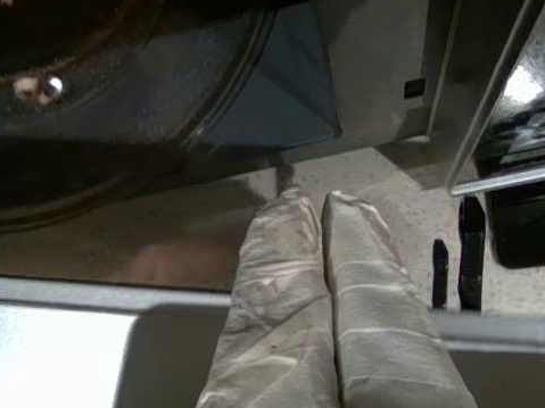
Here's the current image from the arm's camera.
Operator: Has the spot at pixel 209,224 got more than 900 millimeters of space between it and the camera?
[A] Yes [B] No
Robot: [B] No
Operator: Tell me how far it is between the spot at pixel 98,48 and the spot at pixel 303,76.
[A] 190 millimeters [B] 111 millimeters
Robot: [B] 111 millimeters
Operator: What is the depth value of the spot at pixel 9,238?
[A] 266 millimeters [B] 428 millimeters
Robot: [B] 428 millimeters
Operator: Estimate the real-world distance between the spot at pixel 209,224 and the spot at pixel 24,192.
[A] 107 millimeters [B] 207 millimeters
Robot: [A] 107 millimeters
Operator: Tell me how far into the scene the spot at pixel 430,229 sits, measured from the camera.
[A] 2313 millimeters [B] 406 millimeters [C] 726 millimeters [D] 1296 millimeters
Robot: [B] 406 millimeters
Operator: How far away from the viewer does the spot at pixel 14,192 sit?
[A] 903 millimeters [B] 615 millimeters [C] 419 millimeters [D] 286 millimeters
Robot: [C] 419 millimeters
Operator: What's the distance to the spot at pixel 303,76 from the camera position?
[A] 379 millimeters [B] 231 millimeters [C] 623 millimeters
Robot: [A] 379 millimeters
